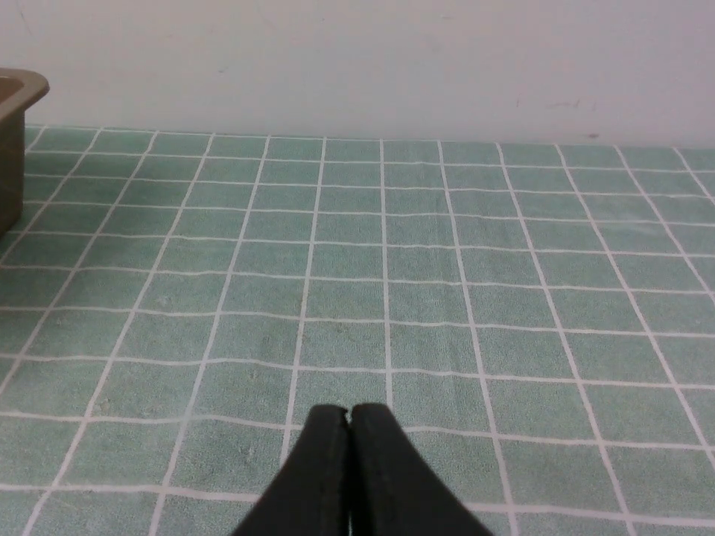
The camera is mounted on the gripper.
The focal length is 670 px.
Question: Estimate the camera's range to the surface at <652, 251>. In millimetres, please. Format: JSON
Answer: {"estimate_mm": 449}

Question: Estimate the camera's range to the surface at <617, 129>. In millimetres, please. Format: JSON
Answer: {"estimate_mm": 569}

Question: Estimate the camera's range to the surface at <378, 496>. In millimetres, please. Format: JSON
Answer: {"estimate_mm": 84}

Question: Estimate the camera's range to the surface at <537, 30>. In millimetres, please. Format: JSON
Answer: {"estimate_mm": 513}

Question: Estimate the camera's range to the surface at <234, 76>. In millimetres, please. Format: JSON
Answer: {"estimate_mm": 536}

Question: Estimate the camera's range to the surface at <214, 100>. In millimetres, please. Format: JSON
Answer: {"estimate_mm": 550}

